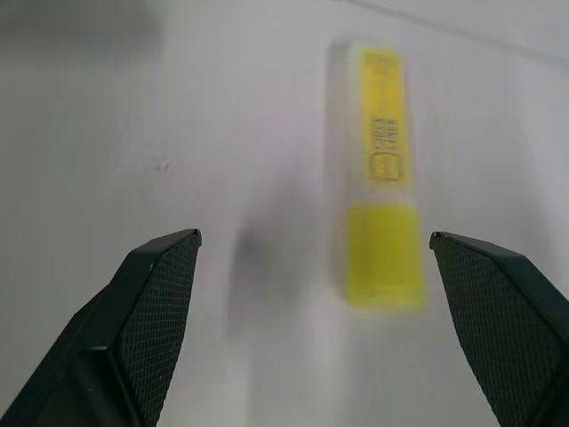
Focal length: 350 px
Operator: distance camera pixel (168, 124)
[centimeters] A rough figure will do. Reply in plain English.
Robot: The scene depth at pixel (168, 124) is 15 cm.
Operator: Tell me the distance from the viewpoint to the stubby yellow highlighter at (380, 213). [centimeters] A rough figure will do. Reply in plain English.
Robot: From where the picture was taken, the stubby yellow highlighter at (380, 213) is about 14 cm away.
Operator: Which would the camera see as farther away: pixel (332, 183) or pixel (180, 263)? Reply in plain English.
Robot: Ranking pixel (332, 183) and pixel (180, 263) by depth, the farther comes out as pixel (332, 183).
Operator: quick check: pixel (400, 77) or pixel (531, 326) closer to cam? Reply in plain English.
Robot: Comparing pixel (400, 77) and pixel (531, 326), the smaller distance from the camera belongs to pixel (531, 326).
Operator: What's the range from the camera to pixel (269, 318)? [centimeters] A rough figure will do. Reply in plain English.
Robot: From the lens, pixel (269, 318) is about 12 cm away.
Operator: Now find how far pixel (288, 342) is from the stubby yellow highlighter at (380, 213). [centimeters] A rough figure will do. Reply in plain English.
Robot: Taking depth into account, the stubby yellow highlighter at (380, 213) and pixel (288, 342) are 6 cm apart.
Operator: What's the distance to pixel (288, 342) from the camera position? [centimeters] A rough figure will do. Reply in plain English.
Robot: Measured from the camera, pixel (288, 342) is 12 cm away.
